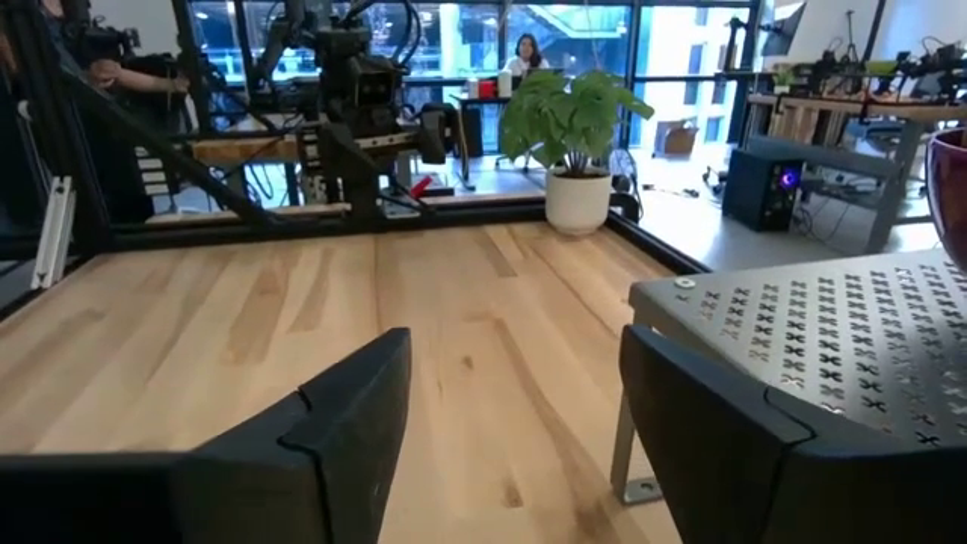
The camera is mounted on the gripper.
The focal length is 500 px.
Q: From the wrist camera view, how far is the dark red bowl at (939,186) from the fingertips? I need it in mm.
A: 173 mm, roughly.
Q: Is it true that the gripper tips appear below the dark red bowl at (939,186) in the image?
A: Yes.
